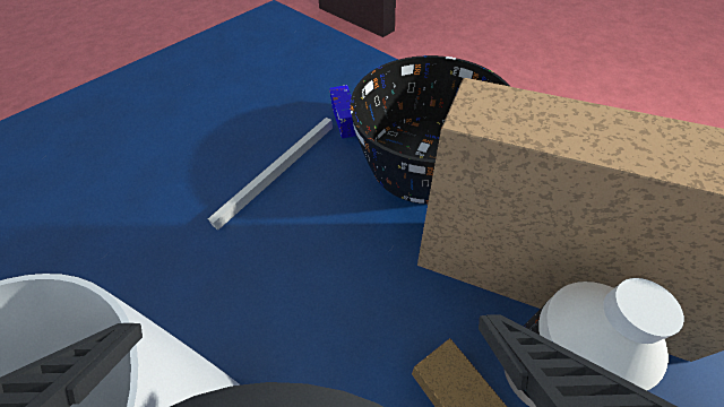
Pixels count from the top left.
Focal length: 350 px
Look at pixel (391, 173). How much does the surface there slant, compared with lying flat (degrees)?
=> 78°
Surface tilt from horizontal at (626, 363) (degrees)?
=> 55°
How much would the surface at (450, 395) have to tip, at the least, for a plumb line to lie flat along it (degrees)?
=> 90°
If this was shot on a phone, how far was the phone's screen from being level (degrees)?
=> 37°
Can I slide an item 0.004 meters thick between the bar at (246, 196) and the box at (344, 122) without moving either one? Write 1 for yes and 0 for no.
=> 1
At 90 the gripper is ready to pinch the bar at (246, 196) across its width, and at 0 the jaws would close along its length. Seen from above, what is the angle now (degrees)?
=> 52°
